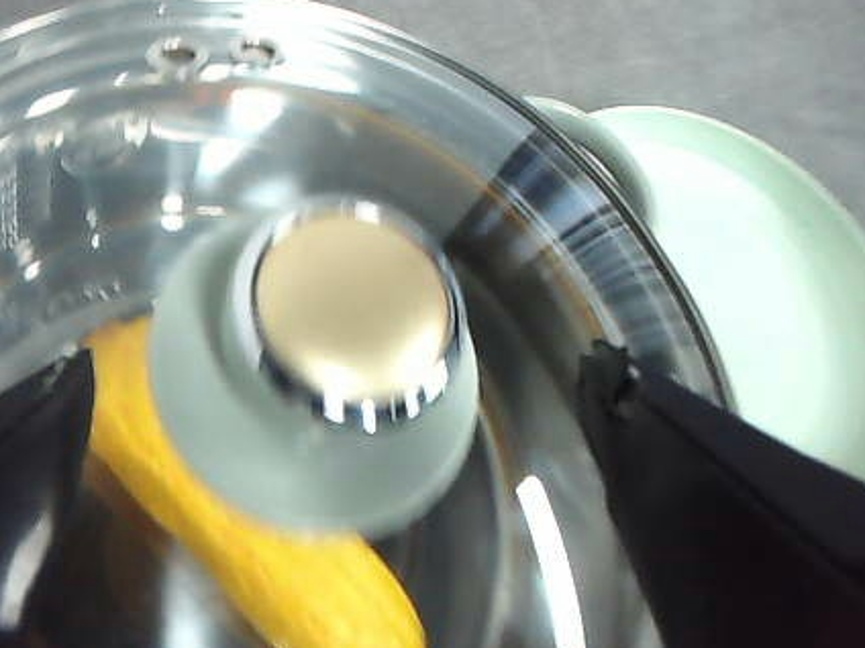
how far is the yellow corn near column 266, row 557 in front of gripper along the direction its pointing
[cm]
8.4 centimetres.
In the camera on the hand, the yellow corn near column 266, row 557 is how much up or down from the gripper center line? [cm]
10.8 centimetres down.
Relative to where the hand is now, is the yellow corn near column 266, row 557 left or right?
Left.
